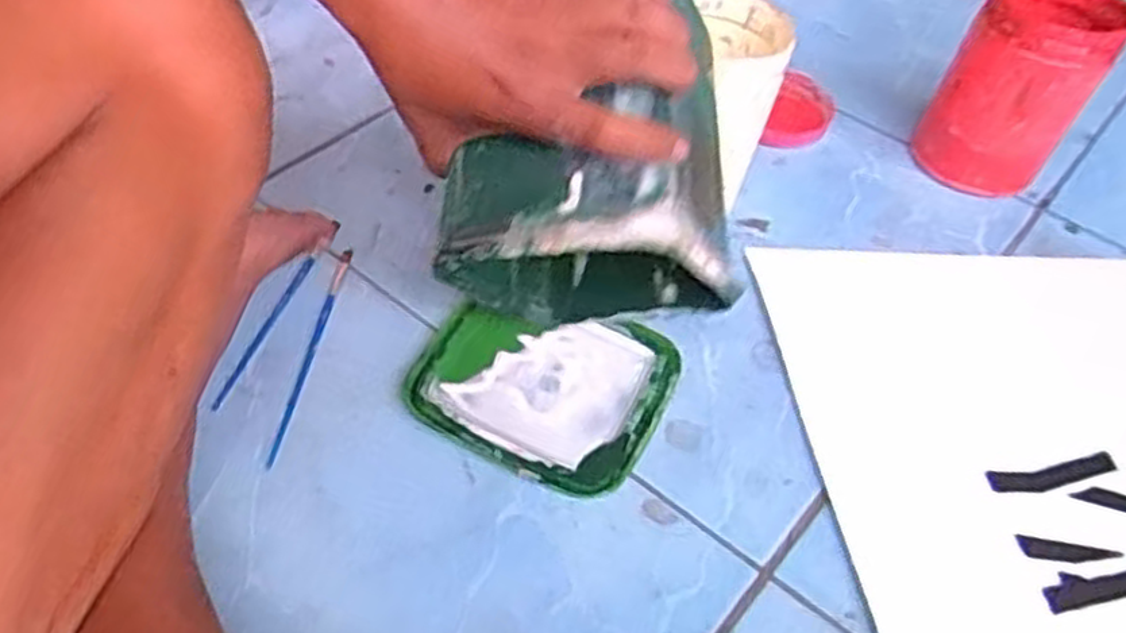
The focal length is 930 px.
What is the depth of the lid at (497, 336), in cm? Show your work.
Edge pixels: (433, 334), (655, 432)
Actual span across the line of sight ≈ 13.7 cm
Apparent span = √((655 - 433)² + (432 - 334)²) = 243 px
Depth = focal length × actual span / apparent span = 930 × 13.7 / 243 = 52.4 cm
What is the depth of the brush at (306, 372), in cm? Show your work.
Edge pixels: (345, 253), (269, 468)
Actual span across the line of sight ≈ 13.2 cm
Apparent span = √((345 - 269)² + (468 - 253)²) = 228 px
Depth = focal length × actual span / apparent span = 930 × 13.2 / 228 = 53.8 cm
